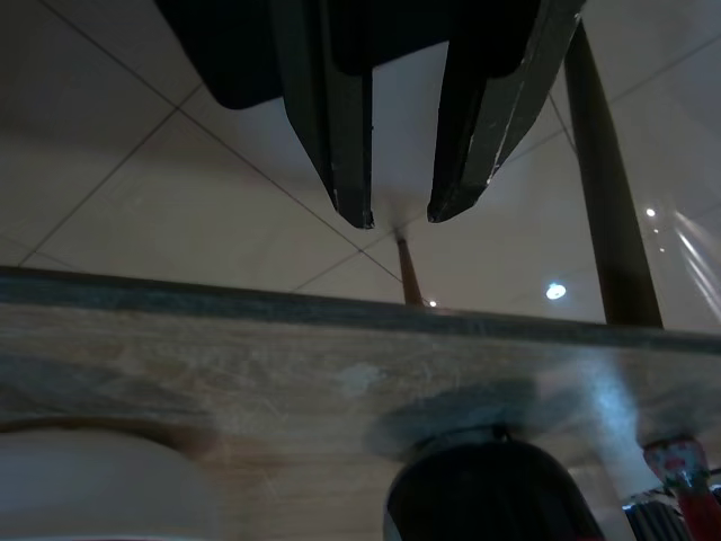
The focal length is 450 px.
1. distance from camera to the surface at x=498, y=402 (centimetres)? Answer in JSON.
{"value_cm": 23.1}
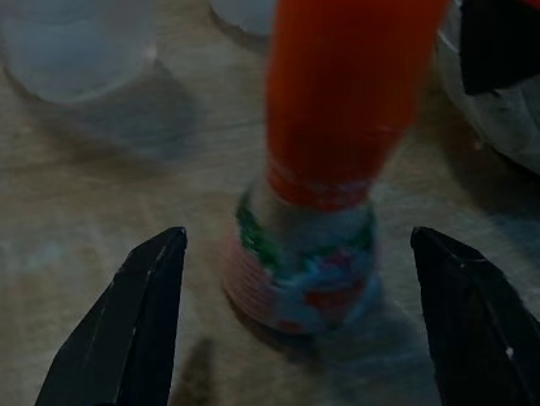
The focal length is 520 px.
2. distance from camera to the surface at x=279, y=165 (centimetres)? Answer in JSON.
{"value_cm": 9.4}
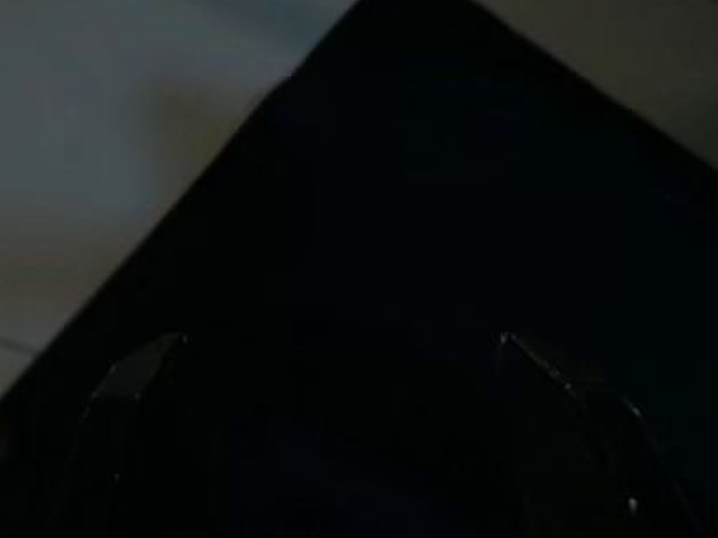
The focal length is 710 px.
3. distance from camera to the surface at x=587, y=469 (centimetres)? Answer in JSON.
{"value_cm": 8.3}
